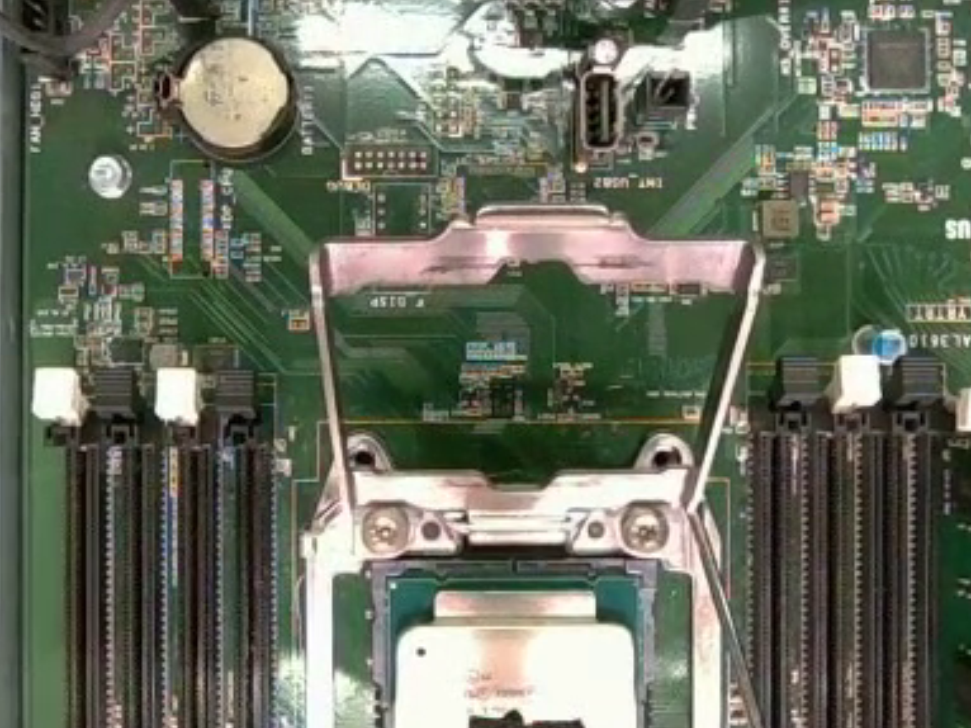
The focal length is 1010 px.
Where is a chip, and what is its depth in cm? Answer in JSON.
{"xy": [898, 52], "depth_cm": 18.6}
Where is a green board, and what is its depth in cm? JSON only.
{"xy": [848, 138], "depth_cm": 18.6}
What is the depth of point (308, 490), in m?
0.184
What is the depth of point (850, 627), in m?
0.182
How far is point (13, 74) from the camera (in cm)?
18.3
